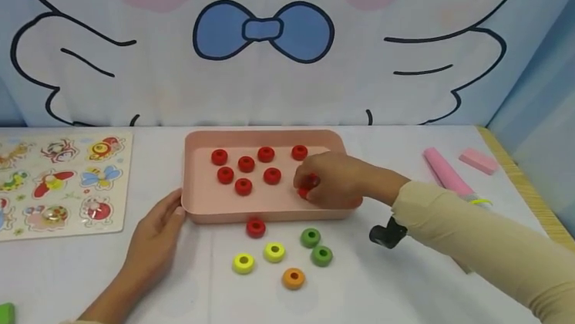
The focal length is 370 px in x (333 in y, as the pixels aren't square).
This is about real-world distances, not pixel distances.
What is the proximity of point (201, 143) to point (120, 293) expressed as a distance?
11.95 inches

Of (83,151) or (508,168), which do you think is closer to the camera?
(83,151)

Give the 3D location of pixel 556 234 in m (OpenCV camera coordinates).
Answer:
(0.413, 0.124, 0.617)

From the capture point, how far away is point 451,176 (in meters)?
0.657

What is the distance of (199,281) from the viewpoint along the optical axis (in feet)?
1.585

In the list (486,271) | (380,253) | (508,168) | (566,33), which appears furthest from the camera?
(508,168)

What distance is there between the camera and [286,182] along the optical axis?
2.035 ft

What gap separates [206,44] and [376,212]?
0.396m

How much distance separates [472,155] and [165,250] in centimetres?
57.0

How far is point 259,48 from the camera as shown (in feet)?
1.962

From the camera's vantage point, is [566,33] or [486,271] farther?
[566,33]

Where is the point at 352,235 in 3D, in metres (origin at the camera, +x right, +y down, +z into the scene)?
(0.096, 0.121, 0.568)

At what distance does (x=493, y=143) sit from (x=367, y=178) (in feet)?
1.382

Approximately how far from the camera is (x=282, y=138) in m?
0.663

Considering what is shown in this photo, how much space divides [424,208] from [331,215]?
18.9 cm

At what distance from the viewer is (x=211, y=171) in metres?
0.610

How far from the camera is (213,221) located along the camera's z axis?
55.2cm

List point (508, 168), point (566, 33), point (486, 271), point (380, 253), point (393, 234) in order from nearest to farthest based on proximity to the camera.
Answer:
point (486, 271) < point (393, 234) < point (380, 253) < point (566, 33) < point (508, 168)

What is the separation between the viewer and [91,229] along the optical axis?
1.667 ft

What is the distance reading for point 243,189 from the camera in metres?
0.583

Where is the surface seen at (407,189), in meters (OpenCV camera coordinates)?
(0.138, 0.036, 0.450)

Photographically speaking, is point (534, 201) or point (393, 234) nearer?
point (393, 234)

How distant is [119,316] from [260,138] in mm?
379
